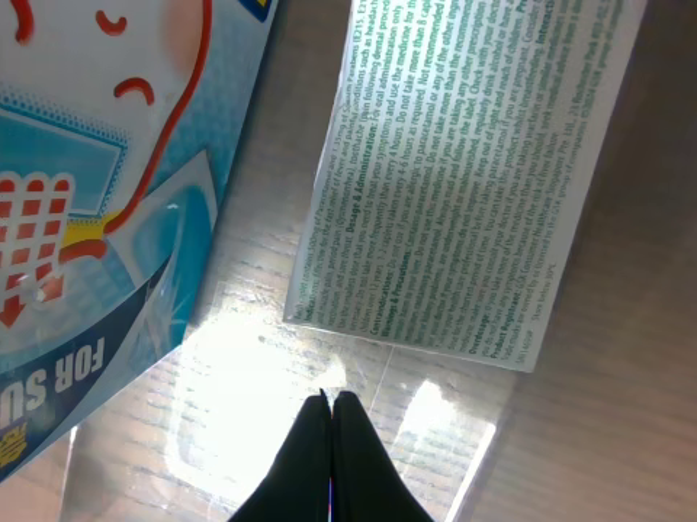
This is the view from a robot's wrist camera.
Input: Judge whether the point at (241,350) lies more than 5.9 cm away from the camera.
Output: Yep.
Input: Work out whether the point at (529,245) or the point at (153,134) is the more distant one.
Output: The point at (529,245).
Input: Distance, the point at (574,192) to the point at (416,77)?
Output: Approx. 4.5 cm.
